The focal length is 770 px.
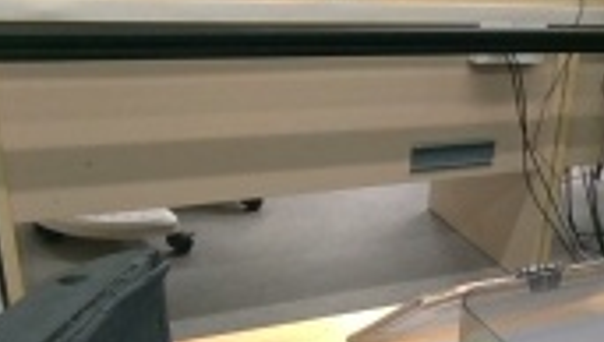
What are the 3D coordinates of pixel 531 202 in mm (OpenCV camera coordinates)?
(577, 78, 1868)

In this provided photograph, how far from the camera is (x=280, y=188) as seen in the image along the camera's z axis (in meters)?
1.64

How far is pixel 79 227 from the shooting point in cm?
205.9

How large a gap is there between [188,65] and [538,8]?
723 millimetres

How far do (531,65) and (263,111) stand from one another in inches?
23.63

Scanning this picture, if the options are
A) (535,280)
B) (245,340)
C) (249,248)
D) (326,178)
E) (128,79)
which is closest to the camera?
(535,280)

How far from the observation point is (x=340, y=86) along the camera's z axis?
5.154 feet

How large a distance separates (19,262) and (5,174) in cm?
18.7

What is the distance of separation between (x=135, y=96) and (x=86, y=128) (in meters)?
0.10

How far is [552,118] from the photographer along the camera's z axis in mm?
1728

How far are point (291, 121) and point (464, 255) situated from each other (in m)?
0.78

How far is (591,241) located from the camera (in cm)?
205.8

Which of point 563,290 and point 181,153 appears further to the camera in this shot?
point 181,153

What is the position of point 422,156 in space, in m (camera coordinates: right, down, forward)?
(0.268, -0.032, 1.696)

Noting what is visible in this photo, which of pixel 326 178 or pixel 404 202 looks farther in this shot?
pixel 404 202

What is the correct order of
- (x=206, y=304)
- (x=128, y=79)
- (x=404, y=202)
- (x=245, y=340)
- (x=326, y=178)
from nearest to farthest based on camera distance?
1. (x=245, y=340)
2. (x=128, y=79)
3. (x=326, y=178)
4. (x=206, y=304)
5. (x=404, y=202)

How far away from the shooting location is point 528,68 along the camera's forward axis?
166.7cm

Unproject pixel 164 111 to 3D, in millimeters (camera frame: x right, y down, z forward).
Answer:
(-243, -107, 1497)

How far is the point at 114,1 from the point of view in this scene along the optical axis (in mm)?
1369

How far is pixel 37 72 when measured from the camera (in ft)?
4.62

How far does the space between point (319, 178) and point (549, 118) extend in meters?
0.55

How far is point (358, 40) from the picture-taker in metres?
1.23
